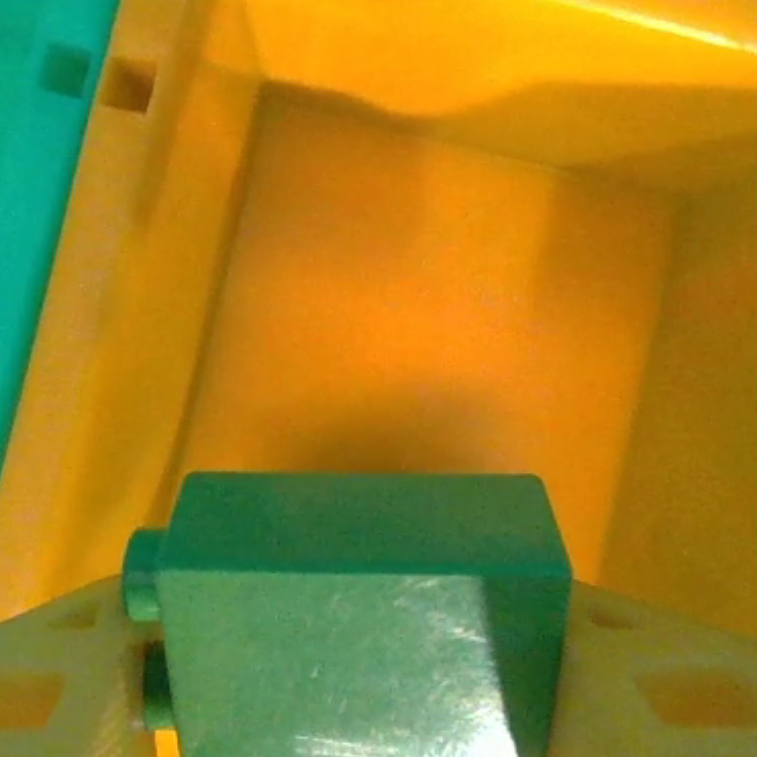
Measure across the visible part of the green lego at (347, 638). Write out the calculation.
Physical size ≈ 3.7 cm
Endpoints: (164, 638), (566, 638)
Size in pixels = 566 − 164 = 402 px
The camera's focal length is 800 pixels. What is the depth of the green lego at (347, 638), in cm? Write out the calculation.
Depth = focal length × physical size / size in pixels = 800 × 3.7 / 402 = 7.4 cm
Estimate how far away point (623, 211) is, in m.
0.182
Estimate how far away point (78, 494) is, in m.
0.110
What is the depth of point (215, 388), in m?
0.178
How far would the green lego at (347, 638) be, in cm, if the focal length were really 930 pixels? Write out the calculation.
Depth = focal length × physical size / size in pixels = 930 × 3.7 / 402 = 8.6 cm
